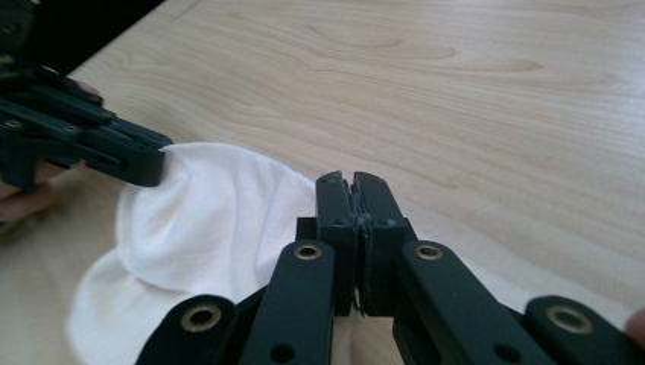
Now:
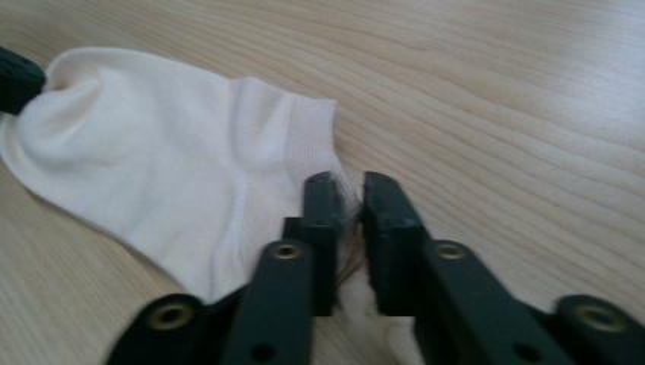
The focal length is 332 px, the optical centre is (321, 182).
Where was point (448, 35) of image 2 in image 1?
[481, 166]
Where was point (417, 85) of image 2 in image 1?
[448, 240]
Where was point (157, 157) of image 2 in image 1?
hidden
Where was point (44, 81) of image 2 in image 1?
moved
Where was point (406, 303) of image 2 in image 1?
on the gripper
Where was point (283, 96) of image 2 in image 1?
hidden
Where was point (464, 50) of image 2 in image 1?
[501, 188]
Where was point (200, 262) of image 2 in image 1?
out of view
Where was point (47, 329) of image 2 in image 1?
out of view
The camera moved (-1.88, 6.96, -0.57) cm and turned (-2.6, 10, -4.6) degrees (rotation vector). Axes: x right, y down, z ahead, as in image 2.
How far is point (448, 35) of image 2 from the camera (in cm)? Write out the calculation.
Match in image 1: (481, 166)
Lens distortion: small
Corrected for the turn = (481, 166) rotated by (2.6, -10, 4.6) degrees = (416, 162)
Parallax in y = 162 - 35 = 127 px
Pixels from centre = 162 - 182 = -20 px
Depth = (focal length · move down - pixels from centre · move ahead) / parallax = (332 · 6.96 - (-20) · (-0.57)) / 127 = (2310.72 - 11.4) / 127 = 2299.32 / 127 = 18.1 cm
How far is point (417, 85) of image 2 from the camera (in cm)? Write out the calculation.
Match in image 1: (448, 240)
Lens distortion: small
Corrected for the turn = (448, 240) rotated by (2.6, -10, 4.6) degrees = (380, 229)
Parallax in y = 229 - 85 = 144 px
Pixels from centre = 229 - 182 = 47 px
Depth = (focal length · move down - pixels from centre · move ahead) / parallax = (332 · 6.96 - 47 · (-0.57)) / 144 = (2310.72 - (-26.79)) / 144 = 2337.51 / 144 = 16.2 cm
